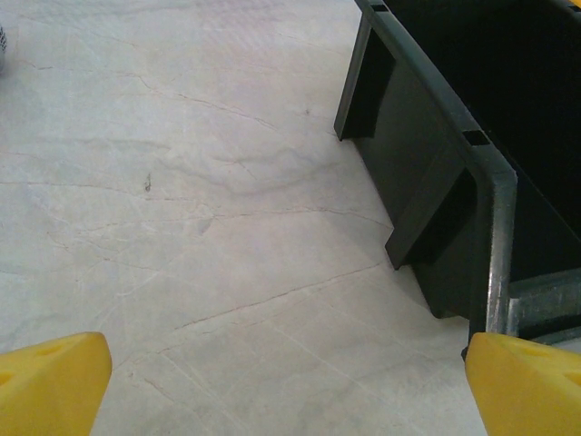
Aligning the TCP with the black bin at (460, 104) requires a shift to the right.
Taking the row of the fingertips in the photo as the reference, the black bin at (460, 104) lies above it.
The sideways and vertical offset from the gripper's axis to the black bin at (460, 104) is 6.0 centimeters to the right and 5.4 centimeters up.
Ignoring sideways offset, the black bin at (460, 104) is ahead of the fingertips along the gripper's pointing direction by 5.8 centimeters.
